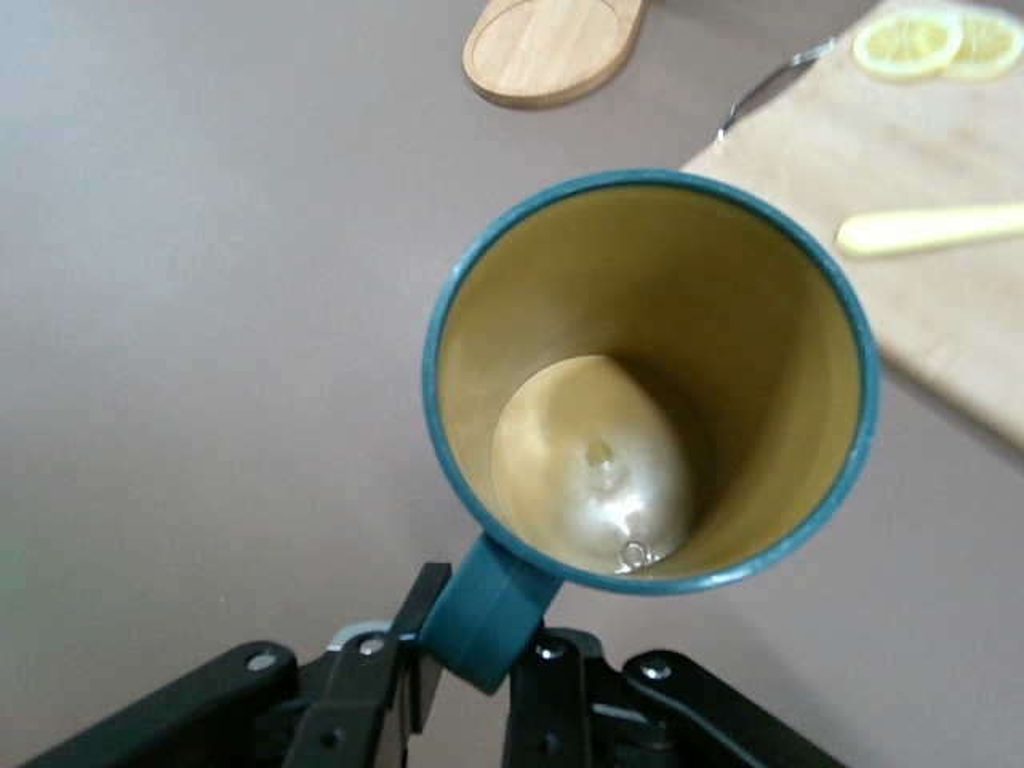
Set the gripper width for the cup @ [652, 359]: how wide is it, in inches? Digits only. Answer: 3.1
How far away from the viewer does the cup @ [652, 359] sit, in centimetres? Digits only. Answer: 17.9
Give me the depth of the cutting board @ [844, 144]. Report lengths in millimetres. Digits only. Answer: 375
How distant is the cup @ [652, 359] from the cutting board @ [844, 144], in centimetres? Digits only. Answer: 28.9
